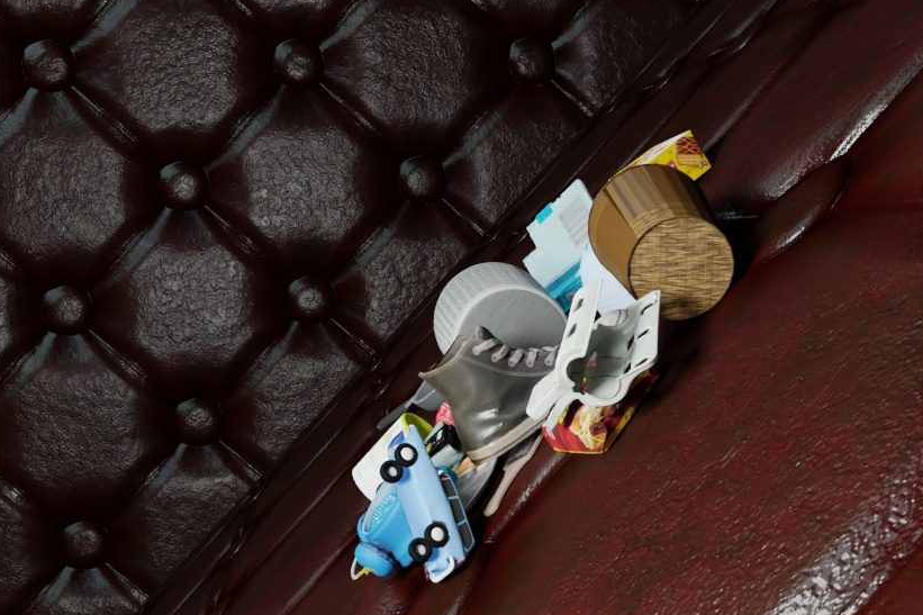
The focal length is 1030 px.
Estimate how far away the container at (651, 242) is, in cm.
102.6
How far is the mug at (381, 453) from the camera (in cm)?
136.9
